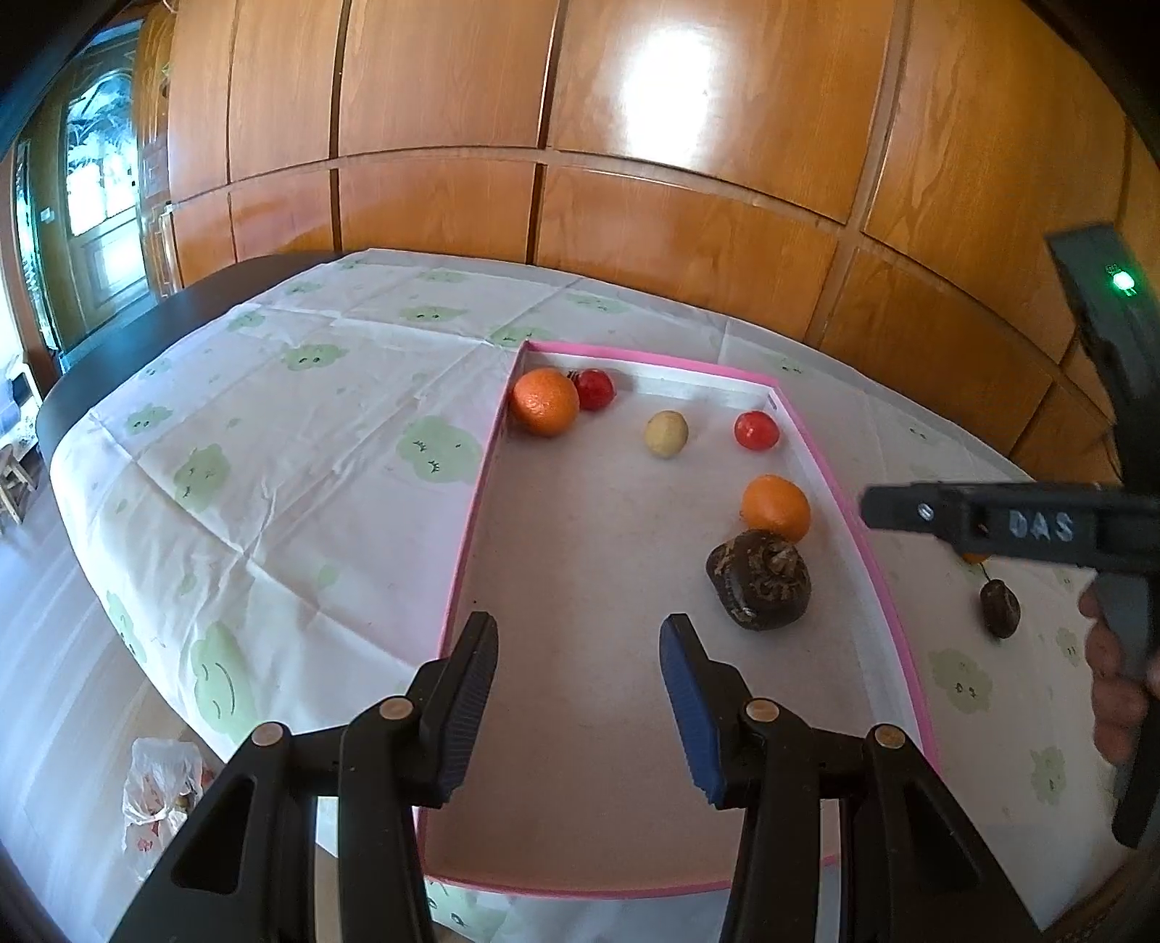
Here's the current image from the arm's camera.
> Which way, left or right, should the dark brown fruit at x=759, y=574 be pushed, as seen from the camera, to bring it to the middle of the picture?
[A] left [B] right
A
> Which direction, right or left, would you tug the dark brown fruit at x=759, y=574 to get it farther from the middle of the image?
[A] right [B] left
A
